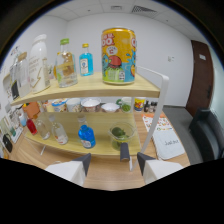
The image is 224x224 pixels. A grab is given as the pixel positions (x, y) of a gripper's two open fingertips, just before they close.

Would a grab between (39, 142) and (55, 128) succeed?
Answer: No

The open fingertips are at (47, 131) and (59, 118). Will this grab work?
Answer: Yes

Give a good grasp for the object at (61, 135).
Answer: [[46, 128], [64, 124]]

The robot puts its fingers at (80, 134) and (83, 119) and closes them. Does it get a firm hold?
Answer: Yes

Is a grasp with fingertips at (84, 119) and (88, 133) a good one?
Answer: Yes

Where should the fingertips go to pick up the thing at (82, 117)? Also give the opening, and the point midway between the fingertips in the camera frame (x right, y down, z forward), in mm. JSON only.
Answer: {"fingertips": [[76, 129], [91, 126]], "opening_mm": 36, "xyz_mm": [-65, 35, 193]}

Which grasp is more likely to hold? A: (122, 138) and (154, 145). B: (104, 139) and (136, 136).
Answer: B

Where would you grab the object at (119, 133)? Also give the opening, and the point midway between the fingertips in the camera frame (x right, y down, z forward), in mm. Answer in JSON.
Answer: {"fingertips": [[104, 144], [137, 135]], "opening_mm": 86, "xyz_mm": [25, 65, 200]}

